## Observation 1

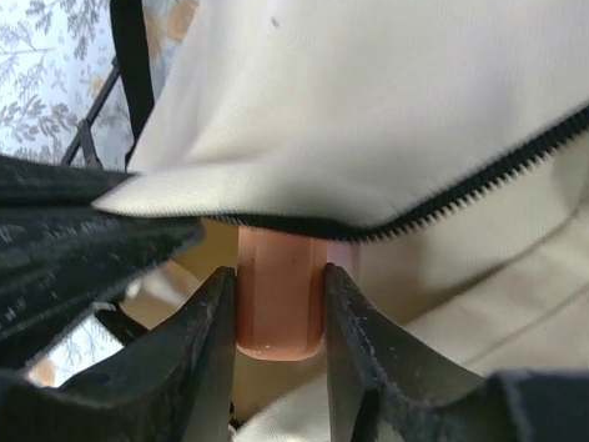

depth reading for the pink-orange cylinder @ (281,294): 13.3 cm.
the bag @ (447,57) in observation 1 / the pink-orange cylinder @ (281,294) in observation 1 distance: 6.7 cm.
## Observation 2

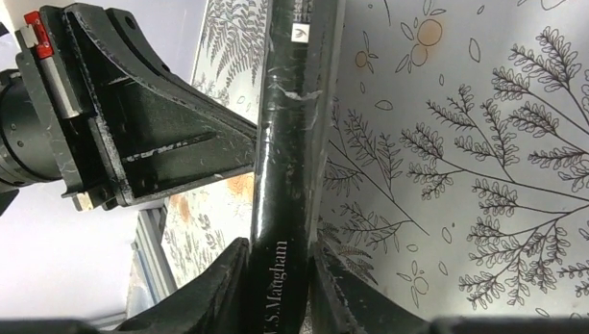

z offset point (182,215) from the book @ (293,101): 36.0 cm.
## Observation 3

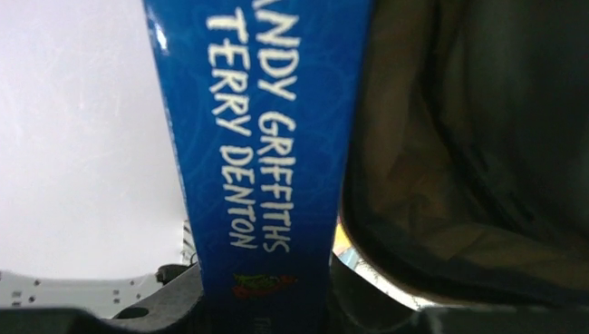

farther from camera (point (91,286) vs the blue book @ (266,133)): Point (91,286).
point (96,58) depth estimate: 73.0 cm.
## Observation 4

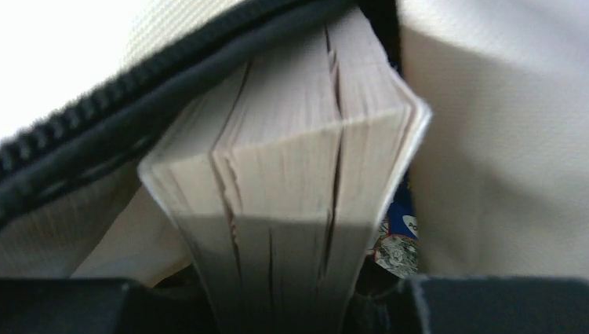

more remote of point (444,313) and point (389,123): Point (389,123).
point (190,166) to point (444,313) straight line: 5.1 cm.
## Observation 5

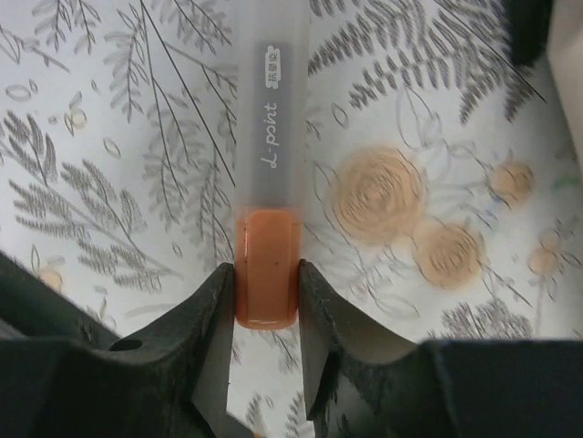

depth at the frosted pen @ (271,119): 12.9 cm.
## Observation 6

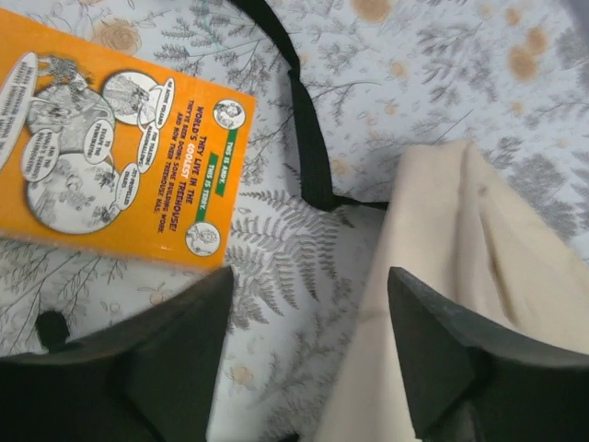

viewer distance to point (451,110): 37.5 cm.
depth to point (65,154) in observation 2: 19.7 cm.
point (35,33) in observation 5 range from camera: 14.0 cm.
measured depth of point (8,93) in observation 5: 14.2 cm.
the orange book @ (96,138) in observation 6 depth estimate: 25.4 cm.
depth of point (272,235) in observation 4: 7.7 cm.
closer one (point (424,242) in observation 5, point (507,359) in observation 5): Point (507,359) in observation 5.
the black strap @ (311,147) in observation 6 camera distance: 32.5 cm.
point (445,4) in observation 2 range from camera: 17.7 cm.
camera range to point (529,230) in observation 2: 15.2 cm.
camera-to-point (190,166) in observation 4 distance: 6.6 cm.
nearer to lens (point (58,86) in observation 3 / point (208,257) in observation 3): Point (208,257) in observation 3.
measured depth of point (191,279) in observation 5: 16.1 cm.
